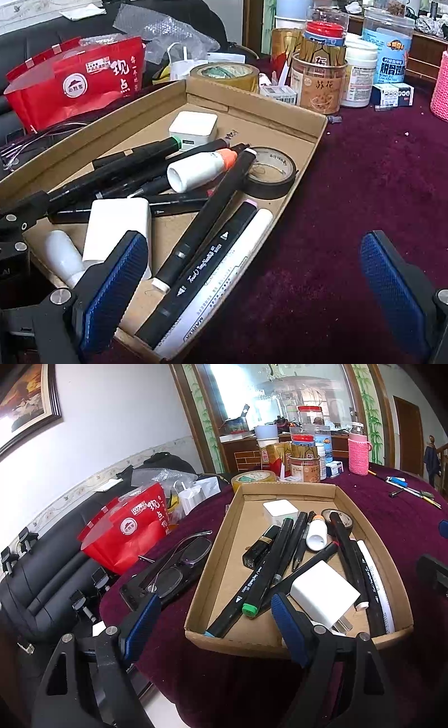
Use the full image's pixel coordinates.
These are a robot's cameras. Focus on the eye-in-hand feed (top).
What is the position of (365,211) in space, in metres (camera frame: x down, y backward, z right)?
(0.030, -0.261, 0.133)

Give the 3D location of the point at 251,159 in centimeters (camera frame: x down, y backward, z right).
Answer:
(-2.0, -26.1, 2.5)

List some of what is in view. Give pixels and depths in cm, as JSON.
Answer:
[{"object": "orange cap", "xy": [229, 159], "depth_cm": 27.5}]

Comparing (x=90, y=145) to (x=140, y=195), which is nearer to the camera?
(x=140, y=195)

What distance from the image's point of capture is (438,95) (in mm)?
421

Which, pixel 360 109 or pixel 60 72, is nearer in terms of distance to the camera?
pixel 360 109

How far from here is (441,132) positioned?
0.39 metres

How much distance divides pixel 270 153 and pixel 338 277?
0.467 ft

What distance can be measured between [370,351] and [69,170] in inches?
11.88

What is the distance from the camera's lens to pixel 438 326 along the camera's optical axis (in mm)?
59

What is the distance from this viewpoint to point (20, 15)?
0.95 meters

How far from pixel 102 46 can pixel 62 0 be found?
67.8 cm

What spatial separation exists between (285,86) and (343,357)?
0.38 metres

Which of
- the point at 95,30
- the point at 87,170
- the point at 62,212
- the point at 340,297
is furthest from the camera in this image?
the point at 95,30

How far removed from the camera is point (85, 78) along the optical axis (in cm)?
75.8

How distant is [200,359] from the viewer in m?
0.16

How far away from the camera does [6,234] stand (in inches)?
5.35

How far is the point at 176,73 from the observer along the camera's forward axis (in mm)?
971
